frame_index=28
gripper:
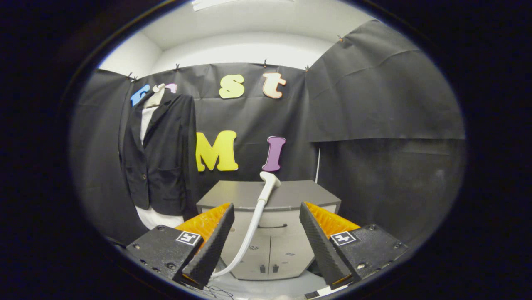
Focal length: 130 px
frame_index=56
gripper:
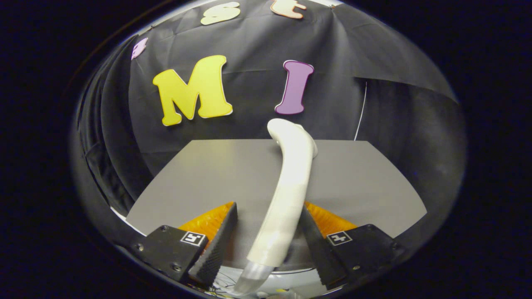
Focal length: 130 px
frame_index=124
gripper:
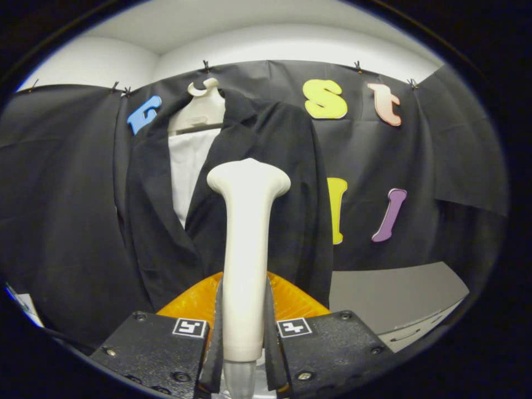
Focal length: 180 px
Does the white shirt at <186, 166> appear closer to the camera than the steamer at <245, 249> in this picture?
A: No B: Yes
A

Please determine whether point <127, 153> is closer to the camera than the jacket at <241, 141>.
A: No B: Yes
A

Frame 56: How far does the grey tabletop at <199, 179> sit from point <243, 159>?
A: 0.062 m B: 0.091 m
B

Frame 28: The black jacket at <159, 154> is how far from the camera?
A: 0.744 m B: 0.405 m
B

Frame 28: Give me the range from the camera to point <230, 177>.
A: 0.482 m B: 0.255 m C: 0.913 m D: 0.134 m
C

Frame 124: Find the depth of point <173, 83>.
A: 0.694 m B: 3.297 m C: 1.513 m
A

